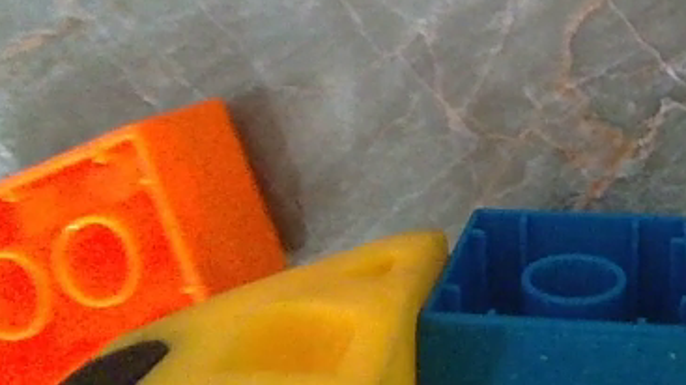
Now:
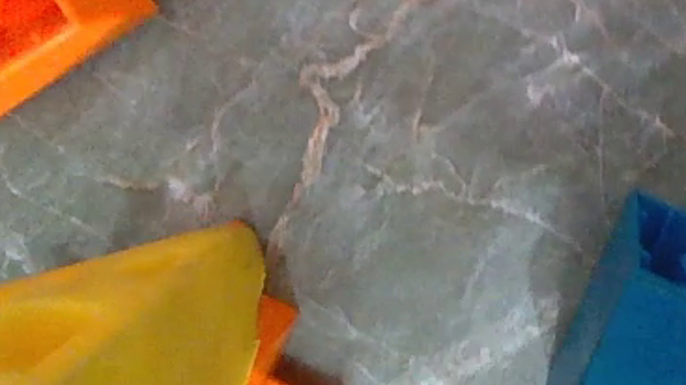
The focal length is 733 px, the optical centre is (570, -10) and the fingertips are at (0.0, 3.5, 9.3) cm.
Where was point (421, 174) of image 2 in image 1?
out of view
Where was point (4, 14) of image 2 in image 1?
[142, 294]
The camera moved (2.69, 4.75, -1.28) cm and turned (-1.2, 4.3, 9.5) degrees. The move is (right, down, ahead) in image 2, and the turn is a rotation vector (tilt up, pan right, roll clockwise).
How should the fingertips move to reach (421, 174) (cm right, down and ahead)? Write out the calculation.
Match in image 1: out of view, so can't triangulate
Depth by eye ≈ 13.0 cm
Right of the camera = (x − centre x) × depth ÷ focal length = (421 − 570) × 13.0 ÷ 733 = -2.6 cm
Down from the camera = (y − centre y) × depth ÷ focal length = (174 − (-10)) × 13.0 ÷ 733 = 3.3 cm
From the fingertips = (right, down, depth) − fingertips = (-2.6, 3.3, 13.0) − (0.0, 3.5, 9.3) = (-2.6, -0.2, 3.7) cm
Between the fingers? no
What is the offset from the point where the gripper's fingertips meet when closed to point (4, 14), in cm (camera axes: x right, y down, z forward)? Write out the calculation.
Match in image 1: (142, 294)
Lens distortion: small
With the camera's turn undone = (142, 294) rotated by (1.2, -4.3, -9.5) degrees = (128, 363)
Disparity in y = 363 − 14 = 349 px
Pixels from centre = 363 − (-10) = 373 px
Depth = (focal length × move down − pixels from centre × move ahead) ÷ disparity = (733 × 4.75 − 373 × (-1.28)) ÷ 349 = (3481.75 − (-477.44)) ÷ 349 = 3959.19 ÷ 349 = 11.3 cm
Right of the camera = (x − centre x) × depth ÷ focal length = (4 − 570) × 11.3 ÷ 733 = -8.7 cm
Down from the camera = (y − centre y) × depth ÷ focal length = (14 − (-10)) × 11.3 ÷ 733 = 0.4 cm
From the fingertips = (right, down, depth) − fingertips = (-8.7, 0.4, 11.3) − (0.0, 3.5, 9.3) = (-8.7, -3.1, 2.0) cm
Between the fingers? no
